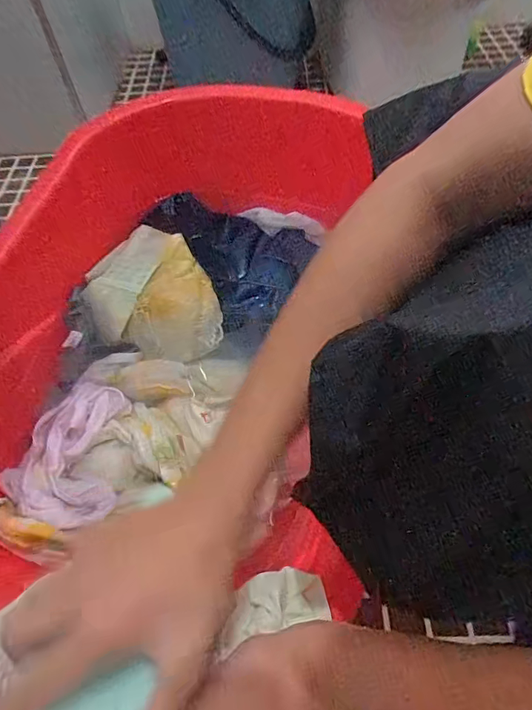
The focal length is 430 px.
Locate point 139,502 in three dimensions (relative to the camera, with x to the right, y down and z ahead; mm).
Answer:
(-128, 150, 434)

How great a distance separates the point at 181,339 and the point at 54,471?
19.9 centimetres

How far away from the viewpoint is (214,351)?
1.754ft

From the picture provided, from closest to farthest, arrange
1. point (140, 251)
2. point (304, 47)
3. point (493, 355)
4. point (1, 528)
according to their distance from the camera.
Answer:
point (493, 355), point (1, 528), point (140, 251), point (304, 47)

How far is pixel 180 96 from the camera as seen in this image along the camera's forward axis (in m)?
0.60

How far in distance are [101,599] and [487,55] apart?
153.0cm

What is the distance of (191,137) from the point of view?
2.239 ft

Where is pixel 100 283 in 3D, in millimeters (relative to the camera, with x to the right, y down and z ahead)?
(-222, -96, 575)

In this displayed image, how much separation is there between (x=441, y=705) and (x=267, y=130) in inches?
28.34

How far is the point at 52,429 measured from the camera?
1.532ft

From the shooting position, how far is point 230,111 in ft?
2.04

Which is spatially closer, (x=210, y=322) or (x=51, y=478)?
(x=51, y=478)

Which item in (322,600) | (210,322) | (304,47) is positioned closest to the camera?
(322,600)

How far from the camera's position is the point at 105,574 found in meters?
0.21

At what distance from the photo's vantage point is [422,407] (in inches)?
9.24

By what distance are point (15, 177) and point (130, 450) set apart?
826 millimetres

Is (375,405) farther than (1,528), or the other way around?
(1,528)

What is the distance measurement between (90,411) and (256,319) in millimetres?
222

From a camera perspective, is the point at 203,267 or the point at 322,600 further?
the point at 203,267

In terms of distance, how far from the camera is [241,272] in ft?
1.88

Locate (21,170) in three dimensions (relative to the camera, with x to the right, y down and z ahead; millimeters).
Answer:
(-551, -414, 963)

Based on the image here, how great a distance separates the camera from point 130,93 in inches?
44.17

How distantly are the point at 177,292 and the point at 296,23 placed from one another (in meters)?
0.89
